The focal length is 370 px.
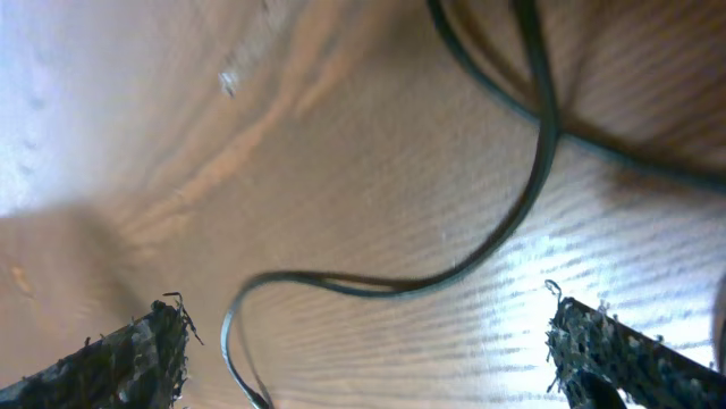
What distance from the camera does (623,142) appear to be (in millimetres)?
111

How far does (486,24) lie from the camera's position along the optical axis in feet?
0.405

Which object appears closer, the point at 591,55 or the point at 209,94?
the point at 591,55

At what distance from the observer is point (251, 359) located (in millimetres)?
301

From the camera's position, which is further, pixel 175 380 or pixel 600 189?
pixel 600 189

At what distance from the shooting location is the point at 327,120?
0.582 ft

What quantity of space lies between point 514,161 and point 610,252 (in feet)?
0.142

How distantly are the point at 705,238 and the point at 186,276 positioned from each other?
0.342 meters

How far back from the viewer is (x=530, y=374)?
153mm

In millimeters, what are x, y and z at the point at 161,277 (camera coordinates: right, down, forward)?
(-197, 75, 365)

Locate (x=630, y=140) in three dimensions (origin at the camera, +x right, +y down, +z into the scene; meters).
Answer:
(0.081, -0.019, 0.110)

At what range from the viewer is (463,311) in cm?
16.3

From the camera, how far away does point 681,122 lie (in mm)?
102

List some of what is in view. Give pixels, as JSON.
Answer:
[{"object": "curved black strand", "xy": [342, 282]}]

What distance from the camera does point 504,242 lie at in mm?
143

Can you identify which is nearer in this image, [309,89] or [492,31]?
[492,31]

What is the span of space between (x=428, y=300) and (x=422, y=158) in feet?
0.222

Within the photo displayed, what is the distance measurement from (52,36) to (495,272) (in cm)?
44.2
